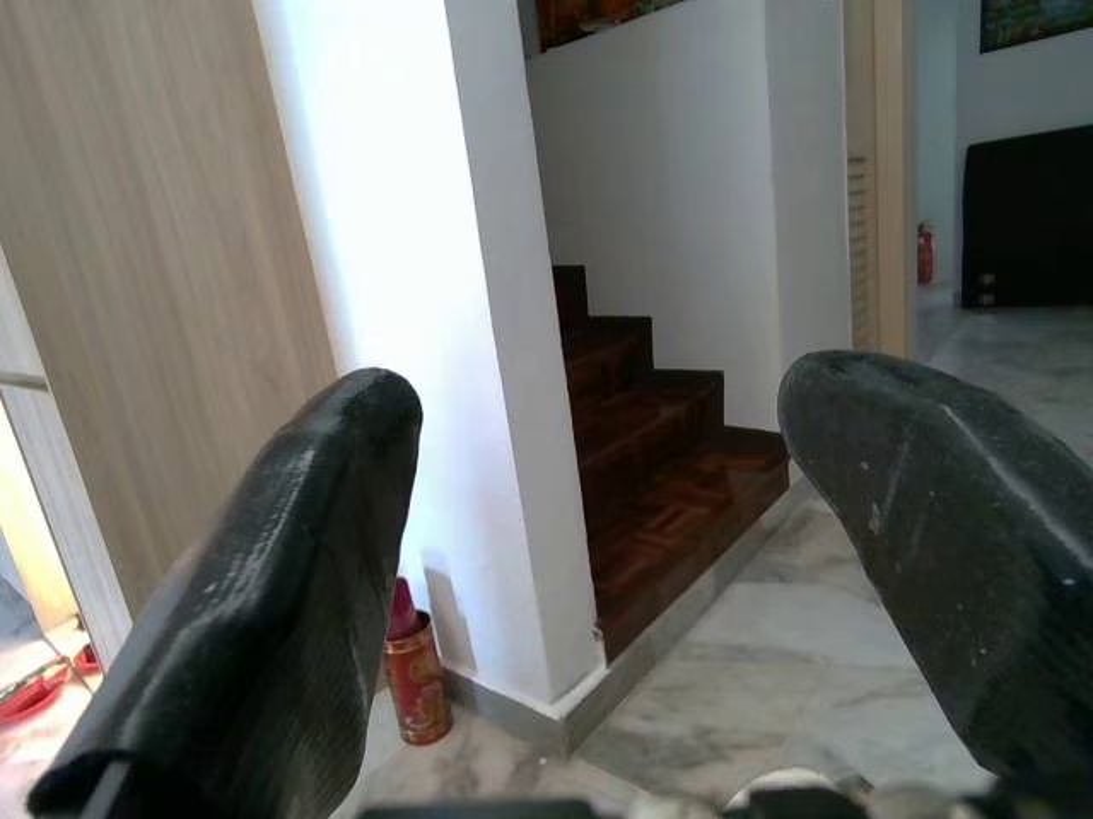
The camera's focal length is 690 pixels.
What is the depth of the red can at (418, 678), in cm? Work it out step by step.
Actual size ≈ 9.8 cm
Edges: (389, 685), (442, 673)
Apparent size = √((442 − 389)² + (685 − 673)²) = 54 px
Distance from the camera = focal length × actual size ÷ apparent size = 690 × 9.8 ÷ 54 = 125.2 cm
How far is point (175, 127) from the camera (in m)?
1.088
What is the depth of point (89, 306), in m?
1.026
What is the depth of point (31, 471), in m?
1.267
